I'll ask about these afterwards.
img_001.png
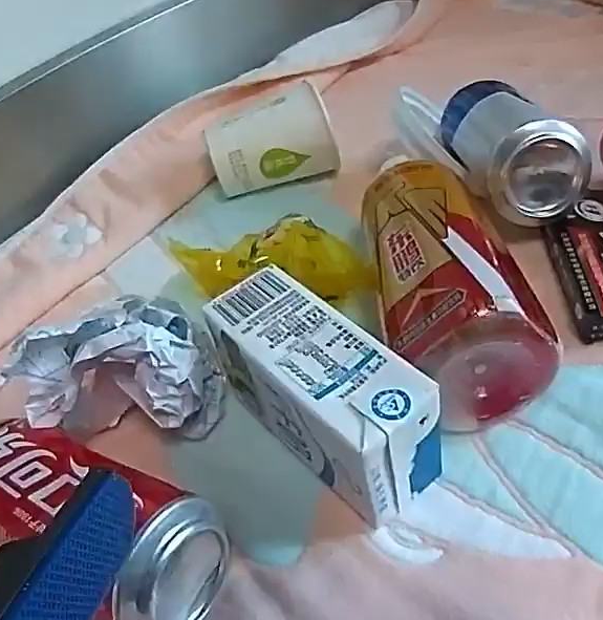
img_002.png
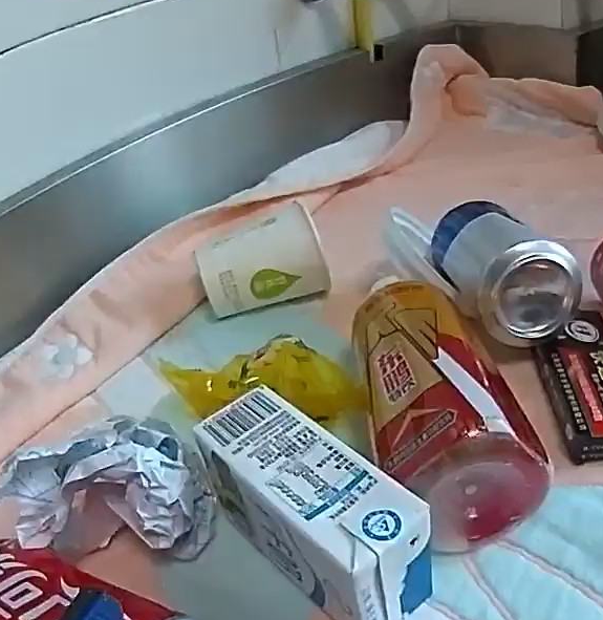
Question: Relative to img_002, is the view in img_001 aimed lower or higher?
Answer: lower

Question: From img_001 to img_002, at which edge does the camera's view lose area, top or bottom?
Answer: bottom

